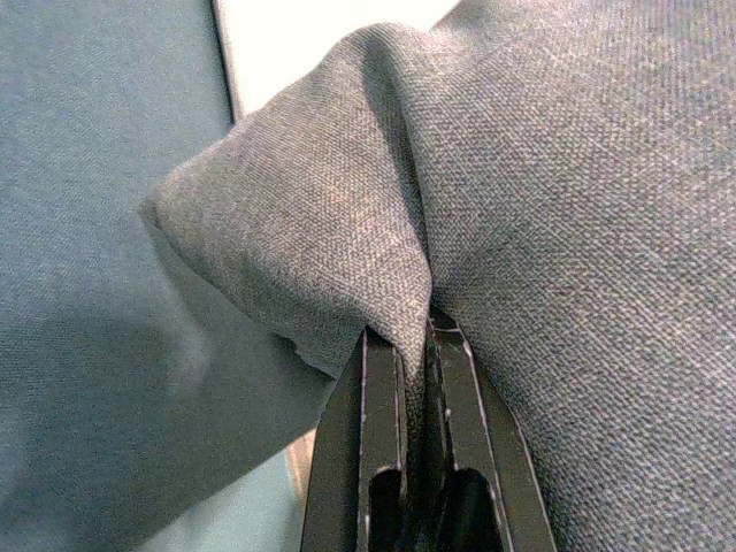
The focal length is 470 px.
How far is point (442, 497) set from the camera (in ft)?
0.229

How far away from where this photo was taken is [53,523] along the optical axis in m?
0.175

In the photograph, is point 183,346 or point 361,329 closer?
point 361,329

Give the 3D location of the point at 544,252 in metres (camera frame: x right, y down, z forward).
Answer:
(0.031, -0.004, 0.083)

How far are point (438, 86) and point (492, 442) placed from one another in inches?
2.92

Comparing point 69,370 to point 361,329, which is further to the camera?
point 69,370

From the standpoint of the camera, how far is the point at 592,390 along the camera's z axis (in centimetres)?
7.4

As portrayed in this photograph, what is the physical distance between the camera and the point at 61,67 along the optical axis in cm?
22.5

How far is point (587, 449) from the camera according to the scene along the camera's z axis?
0.238 ft

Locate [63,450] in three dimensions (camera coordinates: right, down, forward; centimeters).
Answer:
(-12.0, 6.8, 18.2)

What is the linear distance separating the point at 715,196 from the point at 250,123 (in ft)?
0.366

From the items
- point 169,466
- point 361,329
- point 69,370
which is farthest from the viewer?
point 169,466

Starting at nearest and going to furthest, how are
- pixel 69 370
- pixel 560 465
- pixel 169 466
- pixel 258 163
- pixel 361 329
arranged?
pixel 560 465 < pixel 361 329 < pixel 258 163 < pixel 69 370 < pixel 169 466

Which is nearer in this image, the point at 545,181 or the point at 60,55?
the point at 545,181

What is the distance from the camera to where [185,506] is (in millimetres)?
254

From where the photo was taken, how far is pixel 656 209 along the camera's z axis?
77 mm

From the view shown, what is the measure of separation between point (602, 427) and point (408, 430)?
0.032m

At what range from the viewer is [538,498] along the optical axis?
0.065 metres

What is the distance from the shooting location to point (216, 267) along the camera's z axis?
0.127 m

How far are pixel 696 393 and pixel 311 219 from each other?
7.8 centimetres

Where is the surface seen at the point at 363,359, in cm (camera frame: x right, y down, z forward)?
(-0.1, 1.5, 8.4)

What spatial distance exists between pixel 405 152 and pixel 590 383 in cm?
6.4

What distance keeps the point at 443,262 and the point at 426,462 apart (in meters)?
0.039
